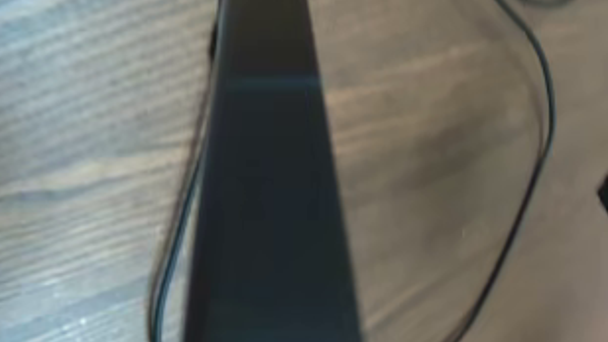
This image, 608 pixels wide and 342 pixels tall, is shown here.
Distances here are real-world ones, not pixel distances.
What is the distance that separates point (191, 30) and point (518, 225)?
327mm

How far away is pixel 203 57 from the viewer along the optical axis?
1.120 ft

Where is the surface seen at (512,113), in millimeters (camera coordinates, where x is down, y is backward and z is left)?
(-45, -497, -160)

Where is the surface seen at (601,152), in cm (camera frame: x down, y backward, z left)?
(-1.7, -57.7, -26.3)

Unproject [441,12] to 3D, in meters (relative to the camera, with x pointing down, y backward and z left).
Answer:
(-0.108, -0.432, -0.093)

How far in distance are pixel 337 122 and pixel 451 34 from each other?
11.0 centimetres

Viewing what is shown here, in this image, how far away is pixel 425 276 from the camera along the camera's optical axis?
1.589ft

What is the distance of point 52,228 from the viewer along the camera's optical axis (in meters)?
0.318

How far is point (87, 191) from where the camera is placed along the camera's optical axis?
12.73 inches

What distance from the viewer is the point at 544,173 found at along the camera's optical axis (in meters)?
0.538

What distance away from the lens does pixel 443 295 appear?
50.1 centimetres

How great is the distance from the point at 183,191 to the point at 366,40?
0.490 feet

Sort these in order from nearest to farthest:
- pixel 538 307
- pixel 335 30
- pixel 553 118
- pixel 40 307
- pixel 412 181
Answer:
pixel 40 307
pixel 335 30
pixel 412 181
pixel 553 118
pixel 538 307

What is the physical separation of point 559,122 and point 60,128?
400mm

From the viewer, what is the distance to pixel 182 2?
0.328m

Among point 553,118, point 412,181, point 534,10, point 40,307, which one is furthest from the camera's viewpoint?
point 553,118

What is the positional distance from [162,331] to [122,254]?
55 millimetres

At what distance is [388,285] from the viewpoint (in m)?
0.464

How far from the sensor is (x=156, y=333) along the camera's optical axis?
36.2 centimetres

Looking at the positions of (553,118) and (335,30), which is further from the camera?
(553,118)

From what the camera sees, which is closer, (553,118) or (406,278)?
(406,278)

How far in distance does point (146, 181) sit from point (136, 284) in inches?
2.29
